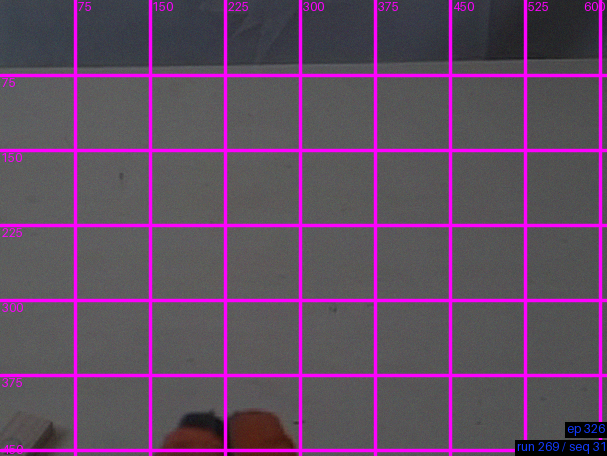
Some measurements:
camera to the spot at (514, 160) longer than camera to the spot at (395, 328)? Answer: yes
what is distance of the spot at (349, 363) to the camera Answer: 0.381 meters
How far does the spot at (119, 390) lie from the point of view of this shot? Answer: 0.362 meters
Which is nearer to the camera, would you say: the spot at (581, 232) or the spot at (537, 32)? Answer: the spot at (581, 232)
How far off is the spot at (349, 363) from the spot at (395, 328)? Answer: 0.034 meters
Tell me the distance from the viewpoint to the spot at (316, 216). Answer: 0.486 meters
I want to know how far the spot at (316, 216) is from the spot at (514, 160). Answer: 0.144 meters
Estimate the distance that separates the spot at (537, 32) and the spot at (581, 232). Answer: 0.348 meters
